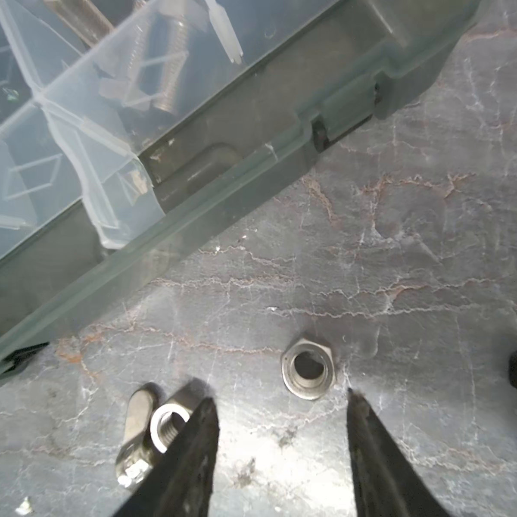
1. Camera-to-silver nut at <309, 372> range, in meters? Number only.
0.140
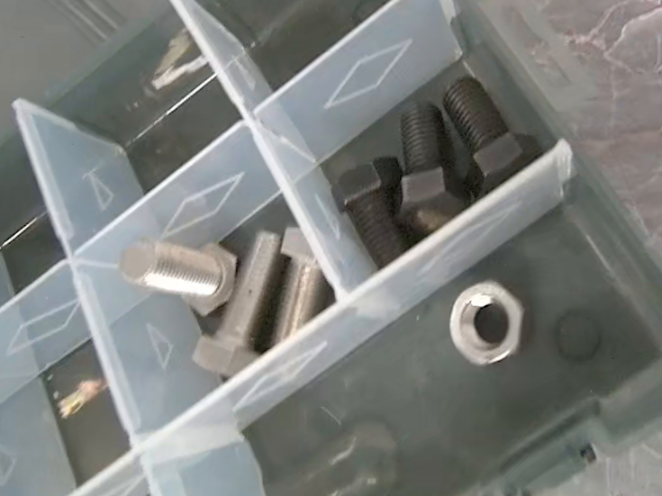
2. Camera-to-silver nut at <484, 311> range, in meters? Number only.
0.210
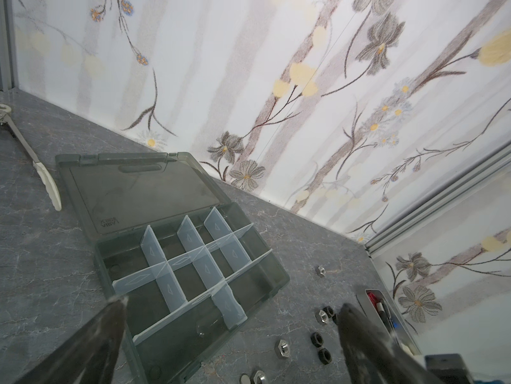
3. Camera-to-lid at <126, 189> range, in meters? Number only.
0.425
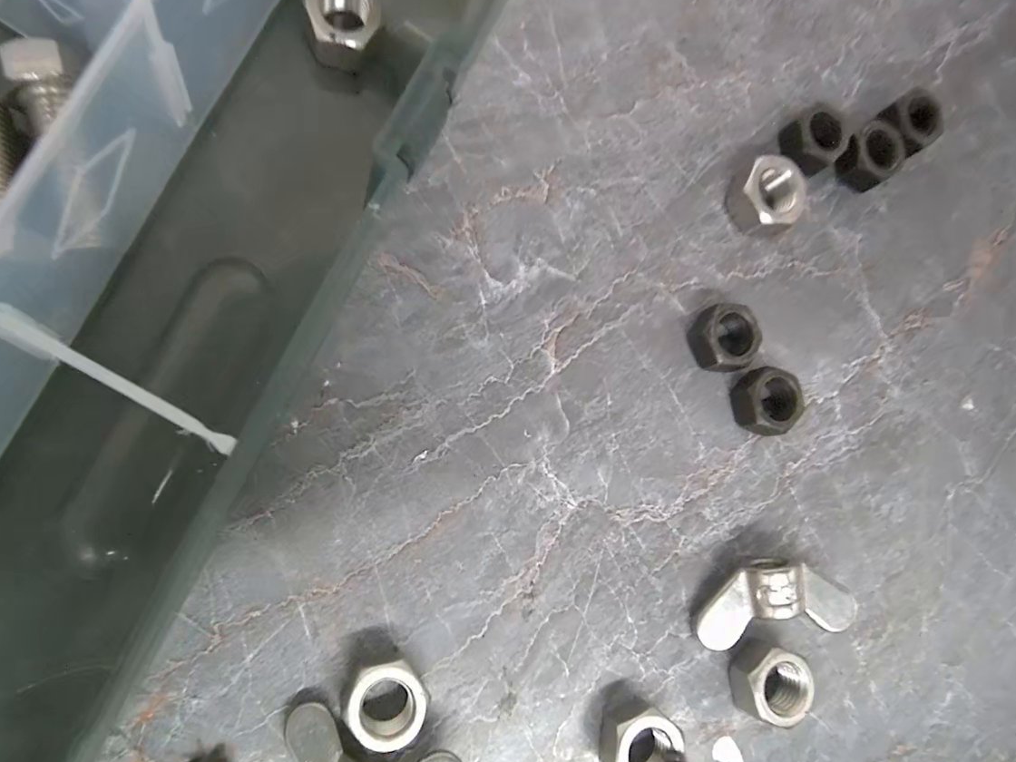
4. Camera-to-steel nut at <767, 193> range, in meters? Number only.
0.230
